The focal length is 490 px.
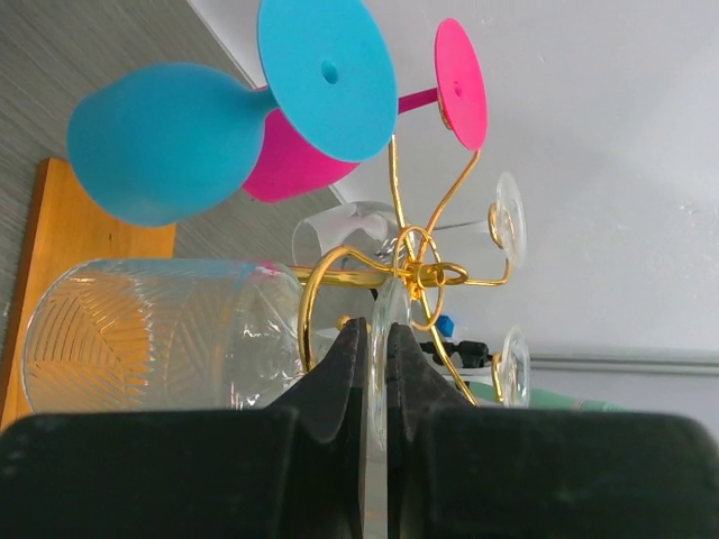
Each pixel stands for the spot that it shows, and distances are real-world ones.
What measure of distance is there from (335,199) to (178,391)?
62.0 centimetres

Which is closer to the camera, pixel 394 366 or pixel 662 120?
pixel 394 366

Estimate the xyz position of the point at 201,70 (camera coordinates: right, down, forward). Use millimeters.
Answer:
(-79, -100, 246)

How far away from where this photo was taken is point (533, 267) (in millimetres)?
805

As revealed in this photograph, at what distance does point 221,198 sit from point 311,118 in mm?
107

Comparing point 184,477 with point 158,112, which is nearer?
point 184,477

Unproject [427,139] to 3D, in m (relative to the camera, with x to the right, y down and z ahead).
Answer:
(0.091, -0.172, 0.639)

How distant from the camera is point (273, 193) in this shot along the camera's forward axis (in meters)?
0.362

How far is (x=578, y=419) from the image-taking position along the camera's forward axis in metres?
0.032

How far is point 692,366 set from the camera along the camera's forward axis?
2.932 ft

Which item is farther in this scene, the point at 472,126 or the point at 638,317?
the point at 638,317

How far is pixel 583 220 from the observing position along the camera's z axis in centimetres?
68.0

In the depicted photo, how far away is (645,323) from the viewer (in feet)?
2.786

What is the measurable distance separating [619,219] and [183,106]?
2.016ft

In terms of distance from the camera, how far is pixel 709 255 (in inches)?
26.22

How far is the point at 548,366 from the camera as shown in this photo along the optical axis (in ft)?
3.417

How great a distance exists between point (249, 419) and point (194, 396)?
12.3cm
